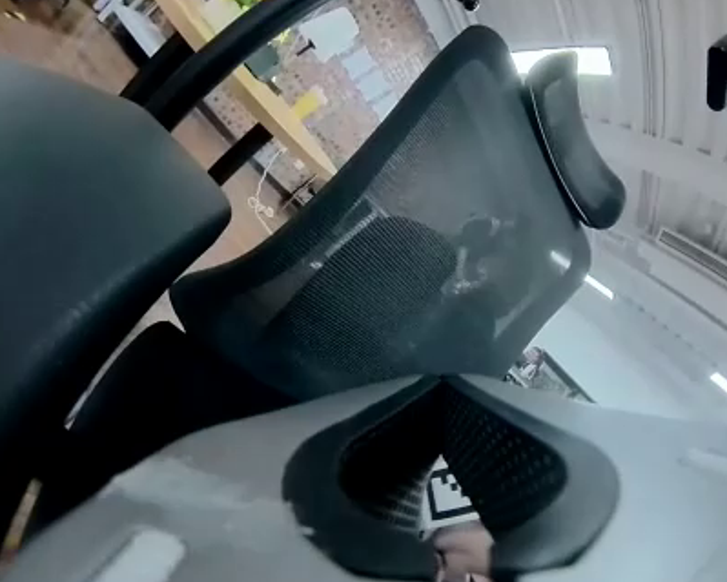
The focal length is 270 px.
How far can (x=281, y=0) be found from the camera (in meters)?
0.202

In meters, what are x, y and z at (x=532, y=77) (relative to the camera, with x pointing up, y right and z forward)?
(0.298, 0.228, 0.262)

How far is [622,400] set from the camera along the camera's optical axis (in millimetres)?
2418

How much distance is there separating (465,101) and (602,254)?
324.1cm

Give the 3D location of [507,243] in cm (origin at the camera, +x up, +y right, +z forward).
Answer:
(6.4, 20.7, 35.7)

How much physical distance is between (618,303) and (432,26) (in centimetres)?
400.3

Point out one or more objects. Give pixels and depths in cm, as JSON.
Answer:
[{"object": "backrest", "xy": [389, 272], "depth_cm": 30.8}]

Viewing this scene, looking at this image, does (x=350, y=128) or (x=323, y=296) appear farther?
(x=350, y=128)

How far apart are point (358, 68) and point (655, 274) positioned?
345.5 centimetres

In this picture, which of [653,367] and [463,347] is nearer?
[463,347]

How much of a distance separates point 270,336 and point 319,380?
8.4 cm

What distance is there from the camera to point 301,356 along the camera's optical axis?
32.9 cm

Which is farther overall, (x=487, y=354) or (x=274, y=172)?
(x=274, y=172)

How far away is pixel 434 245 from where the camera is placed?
1.039 feet

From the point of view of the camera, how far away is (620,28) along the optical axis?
75.8cm

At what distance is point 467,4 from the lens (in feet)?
0.643

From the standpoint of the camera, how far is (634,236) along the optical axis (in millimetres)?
1772

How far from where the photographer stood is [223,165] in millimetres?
810
